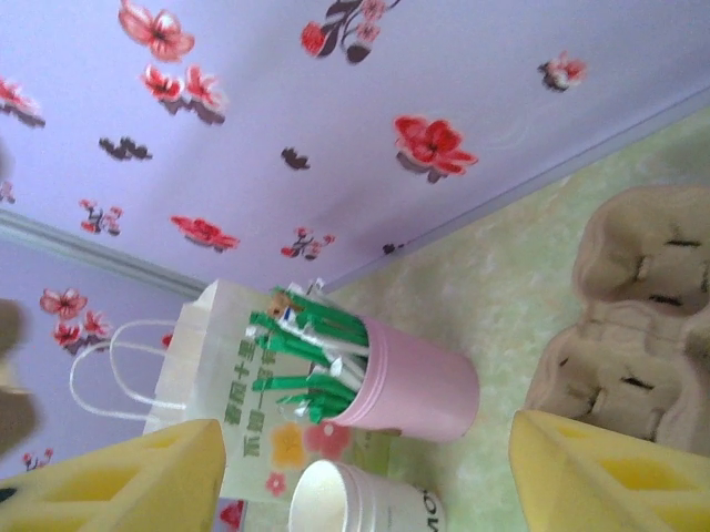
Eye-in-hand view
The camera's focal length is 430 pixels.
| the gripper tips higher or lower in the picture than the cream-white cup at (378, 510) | Higher |
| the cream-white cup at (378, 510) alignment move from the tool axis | Right by 2 centimeters and down by 28 centimeters |
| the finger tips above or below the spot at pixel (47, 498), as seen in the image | Above |
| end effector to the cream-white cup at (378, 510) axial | 19 centimeters |
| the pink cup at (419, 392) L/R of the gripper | Right |
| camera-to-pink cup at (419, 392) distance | 42 centimeters |
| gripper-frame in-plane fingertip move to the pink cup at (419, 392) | Right by 6 centimeters and down by 21 centimeters |
